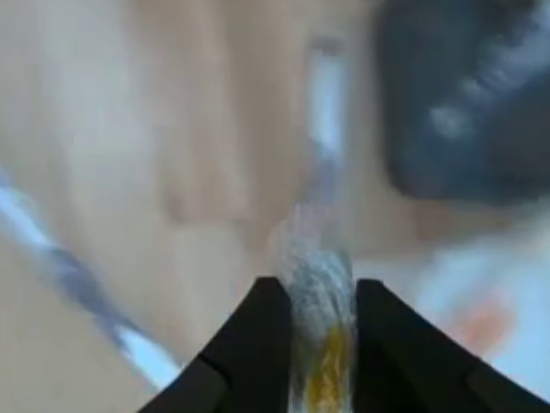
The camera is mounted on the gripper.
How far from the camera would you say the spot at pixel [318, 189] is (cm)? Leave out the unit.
34.9
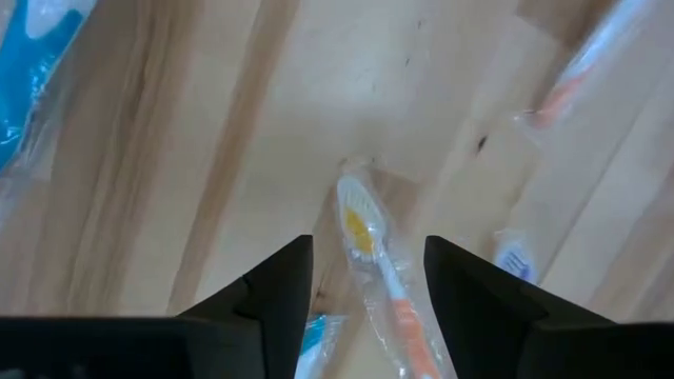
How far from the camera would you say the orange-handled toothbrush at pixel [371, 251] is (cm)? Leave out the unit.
14.5
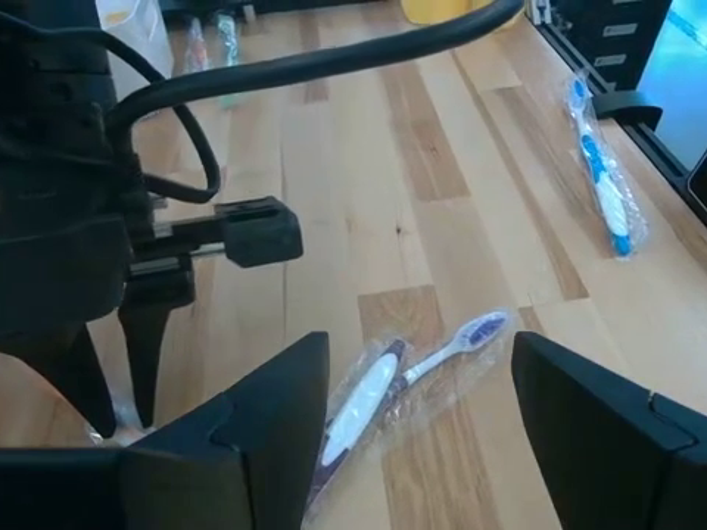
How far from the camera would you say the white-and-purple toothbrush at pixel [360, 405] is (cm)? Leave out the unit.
22.5
